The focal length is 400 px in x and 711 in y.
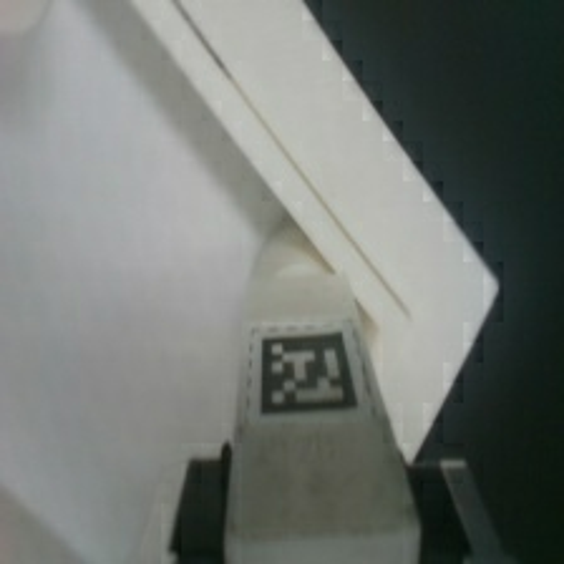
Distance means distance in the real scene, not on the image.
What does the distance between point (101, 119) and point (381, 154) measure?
93mm

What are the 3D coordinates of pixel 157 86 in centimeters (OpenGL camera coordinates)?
(-4.4, 3.6, -13.5)

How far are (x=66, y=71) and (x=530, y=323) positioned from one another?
180mm

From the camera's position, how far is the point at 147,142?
0.14 meters

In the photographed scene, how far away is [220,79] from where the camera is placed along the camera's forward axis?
11.1cm

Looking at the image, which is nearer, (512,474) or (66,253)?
(66,253)

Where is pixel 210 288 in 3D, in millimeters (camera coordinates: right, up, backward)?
(-28, -2, -148)

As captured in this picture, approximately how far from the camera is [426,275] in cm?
12.4

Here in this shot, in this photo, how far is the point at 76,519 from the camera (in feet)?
0.54

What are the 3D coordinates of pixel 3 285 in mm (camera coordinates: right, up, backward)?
(-103, -2, -145)

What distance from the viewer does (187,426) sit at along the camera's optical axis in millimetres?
158

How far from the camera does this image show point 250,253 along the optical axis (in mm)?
146

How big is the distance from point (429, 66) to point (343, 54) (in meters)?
0.03

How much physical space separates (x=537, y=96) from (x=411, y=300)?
0.07 metres

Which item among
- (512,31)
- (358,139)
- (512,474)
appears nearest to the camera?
(358,139)

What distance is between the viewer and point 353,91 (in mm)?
113

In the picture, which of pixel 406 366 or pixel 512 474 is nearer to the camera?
pixel 406 366

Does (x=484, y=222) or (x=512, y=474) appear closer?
(x=484, y=222)

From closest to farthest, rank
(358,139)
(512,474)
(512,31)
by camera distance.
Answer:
(358,139)
(512,31)
(512,474)

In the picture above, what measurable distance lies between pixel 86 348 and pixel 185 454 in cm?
4.4

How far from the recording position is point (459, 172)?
148 millimetres

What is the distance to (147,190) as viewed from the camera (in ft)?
0.46

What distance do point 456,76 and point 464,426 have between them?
81mm
